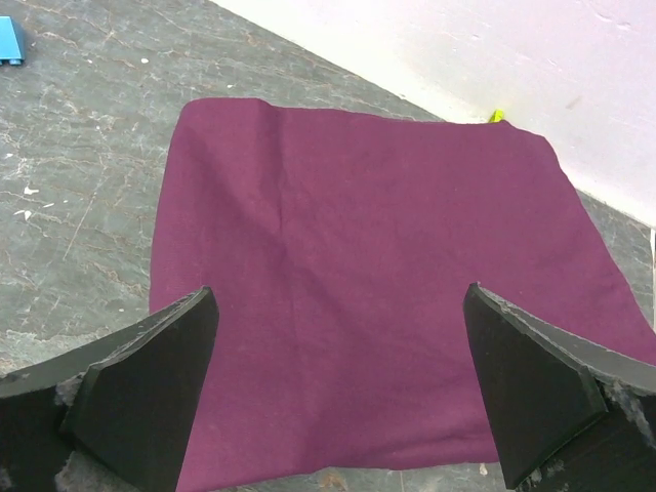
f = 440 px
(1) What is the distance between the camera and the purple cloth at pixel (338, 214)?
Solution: around 37.5 cm
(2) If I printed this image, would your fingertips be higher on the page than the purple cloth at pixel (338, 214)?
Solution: no
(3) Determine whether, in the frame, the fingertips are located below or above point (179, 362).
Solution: above
